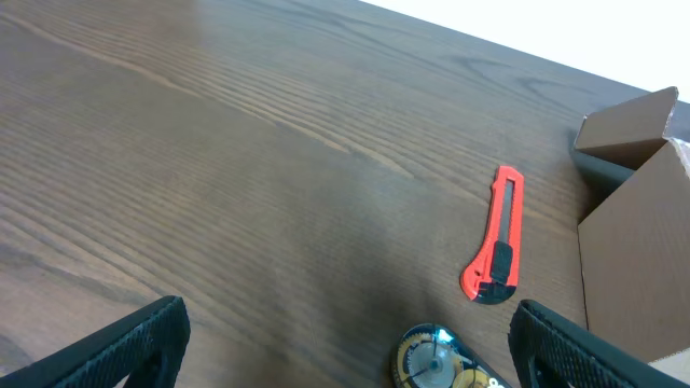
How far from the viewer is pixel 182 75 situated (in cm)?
42.6

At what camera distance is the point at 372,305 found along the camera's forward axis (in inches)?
9.85

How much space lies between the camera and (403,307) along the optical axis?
0.252 metres

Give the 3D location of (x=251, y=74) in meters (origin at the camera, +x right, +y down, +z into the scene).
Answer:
(-0.120, -0.150, 0.437)

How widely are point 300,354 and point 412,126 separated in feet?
0.939

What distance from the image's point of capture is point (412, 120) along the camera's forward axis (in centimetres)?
42.1

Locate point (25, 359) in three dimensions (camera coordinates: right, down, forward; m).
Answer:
(-0.184, 0.094, 0.198)

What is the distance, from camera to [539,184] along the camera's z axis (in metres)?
0.371

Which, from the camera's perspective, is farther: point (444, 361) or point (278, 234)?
point (278, 234)

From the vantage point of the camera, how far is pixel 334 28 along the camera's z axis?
0.511 m

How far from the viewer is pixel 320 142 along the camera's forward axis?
0.374 m

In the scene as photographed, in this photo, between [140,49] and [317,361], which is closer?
[317,361]

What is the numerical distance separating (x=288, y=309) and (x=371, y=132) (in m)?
0.230

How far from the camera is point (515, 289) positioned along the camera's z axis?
27.3 centimetres

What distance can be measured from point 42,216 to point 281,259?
0.187 meters

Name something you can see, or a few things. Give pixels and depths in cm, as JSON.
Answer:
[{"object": "small correction-tape dispenser", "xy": [438, 365], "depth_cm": 21.7}, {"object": "knife", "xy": [497, 249], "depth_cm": 29.2}]

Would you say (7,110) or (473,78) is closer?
(7,110)

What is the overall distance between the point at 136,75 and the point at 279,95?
0.568ft
